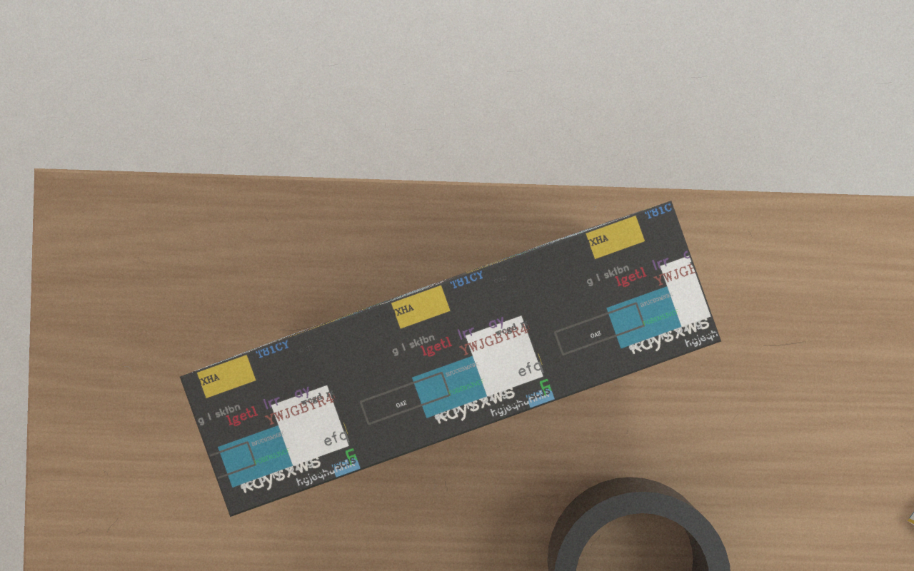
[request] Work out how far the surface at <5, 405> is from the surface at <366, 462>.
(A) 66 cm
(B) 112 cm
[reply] B
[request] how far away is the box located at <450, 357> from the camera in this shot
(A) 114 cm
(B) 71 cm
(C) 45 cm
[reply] C
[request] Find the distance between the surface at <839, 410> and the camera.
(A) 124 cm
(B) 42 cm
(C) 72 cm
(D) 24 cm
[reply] C
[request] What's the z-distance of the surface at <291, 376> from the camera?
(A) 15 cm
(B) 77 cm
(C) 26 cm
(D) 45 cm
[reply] D
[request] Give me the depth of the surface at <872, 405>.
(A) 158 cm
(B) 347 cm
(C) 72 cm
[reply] C
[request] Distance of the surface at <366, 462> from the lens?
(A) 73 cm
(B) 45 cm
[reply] B
